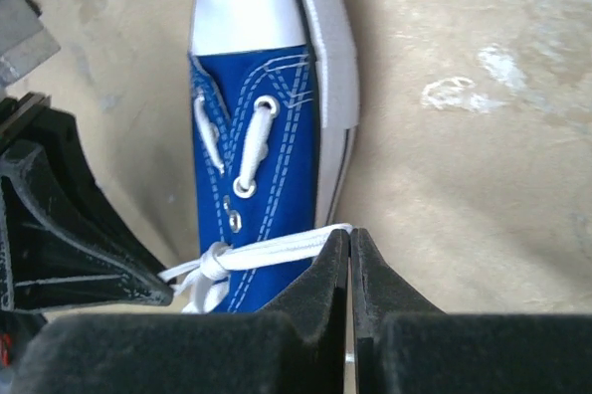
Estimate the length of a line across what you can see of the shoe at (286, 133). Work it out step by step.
Physical size ≈ 7.5 cm
Opposite edges: (193, 122), (352, 141)
Size in the image = √((352 - 193)² + (141 - 122)²) = 160 px
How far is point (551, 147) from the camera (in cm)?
15.9
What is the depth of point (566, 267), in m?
0.163
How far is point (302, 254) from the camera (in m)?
0.163
